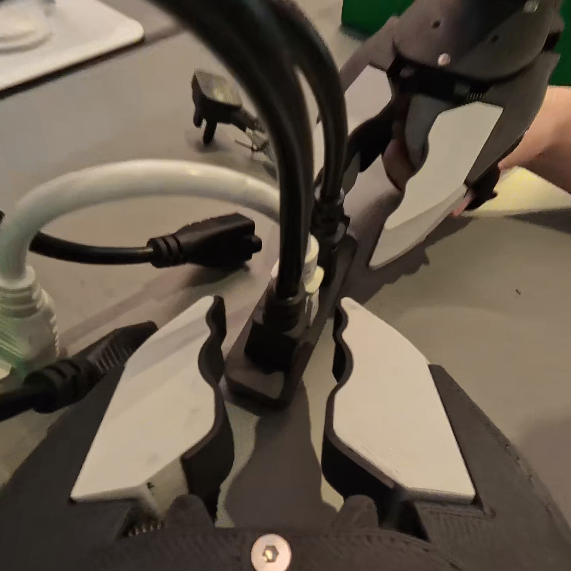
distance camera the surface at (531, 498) 5.7 centimetres
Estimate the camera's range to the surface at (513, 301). 23.3 centimetres
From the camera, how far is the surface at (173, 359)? 9.2 centimetres
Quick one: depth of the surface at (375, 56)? 20.1 centimetres
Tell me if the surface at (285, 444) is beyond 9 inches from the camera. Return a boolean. false
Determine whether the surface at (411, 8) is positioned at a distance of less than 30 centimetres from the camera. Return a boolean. true
